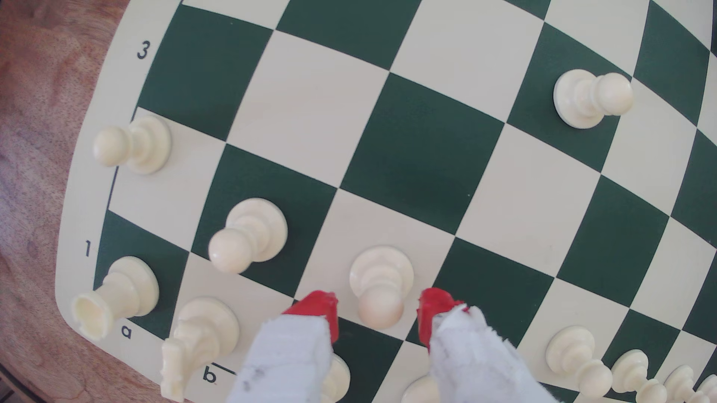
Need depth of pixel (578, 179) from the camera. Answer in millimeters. Maybe 131 millimeters.
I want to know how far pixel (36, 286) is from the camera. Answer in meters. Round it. About 0.14 meters from the camera.
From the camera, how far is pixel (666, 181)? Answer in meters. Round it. That's 0.13 meters.
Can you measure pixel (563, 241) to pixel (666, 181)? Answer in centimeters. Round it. 5 centimeters
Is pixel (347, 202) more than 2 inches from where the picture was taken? yes
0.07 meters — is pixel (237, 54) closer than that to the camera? no
